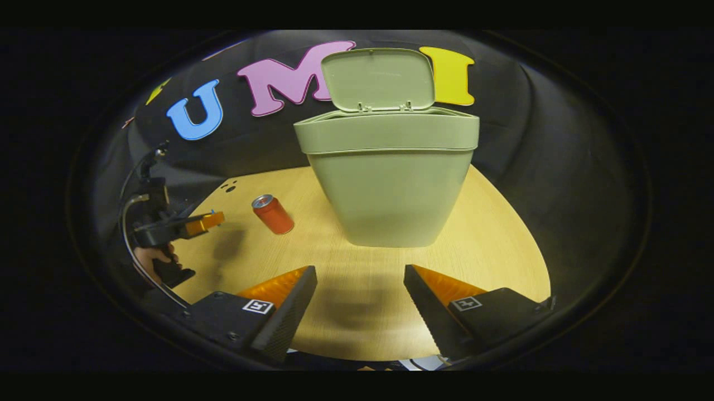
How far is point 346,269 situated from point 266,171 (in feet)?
2.138

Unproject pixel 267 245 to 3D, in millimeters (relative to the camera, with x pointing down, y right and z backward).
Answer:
(84, -211, -348)

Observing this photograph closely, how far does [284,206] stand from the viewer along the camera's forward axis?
0.458 m

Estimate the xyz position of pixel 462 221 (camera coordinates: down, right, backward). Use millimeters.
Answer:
(21, 241, -329)

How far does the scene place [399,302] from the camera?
228 millimetres

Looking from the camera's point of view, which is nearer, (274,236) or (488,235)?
(488,235)

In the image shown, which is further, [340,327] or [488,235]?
[488,235]

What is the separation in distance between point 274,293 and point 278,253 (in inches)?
10.39

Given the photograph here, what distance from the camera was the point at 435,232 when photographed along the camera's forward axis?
26.6 cm

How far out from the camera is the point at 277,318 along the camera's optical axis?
2.51 inches

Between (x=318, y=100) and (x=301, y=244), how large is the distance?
0.464m

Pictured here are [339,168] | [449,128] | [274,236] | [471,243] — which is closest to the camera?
[449,128]

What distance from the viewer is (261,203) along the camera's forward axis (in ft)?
1.027

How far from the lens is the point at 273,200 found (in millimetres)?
322

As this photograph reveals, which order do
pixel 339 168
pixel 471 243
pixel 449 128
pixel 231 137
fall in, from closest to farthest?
pixel 449 128, pixel 339 168, pixel 471 243, pixel 231 137

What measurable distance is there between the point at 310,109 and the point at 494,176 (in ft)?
2.623

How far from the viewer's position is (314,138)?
0.157 meters

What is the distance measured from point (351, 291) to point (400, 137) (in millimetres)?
260

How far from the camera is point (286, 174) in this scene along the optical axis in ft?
2.056

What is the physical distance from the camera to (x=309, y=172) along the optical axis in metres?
0.602

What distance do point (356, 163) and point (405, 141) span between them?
6.0 centimetres

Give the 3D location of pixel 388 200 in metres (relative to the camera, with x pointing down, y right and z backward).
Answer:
(-0.020, 0.041, -0.219)

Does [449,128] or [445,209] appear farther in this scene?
[445,209]
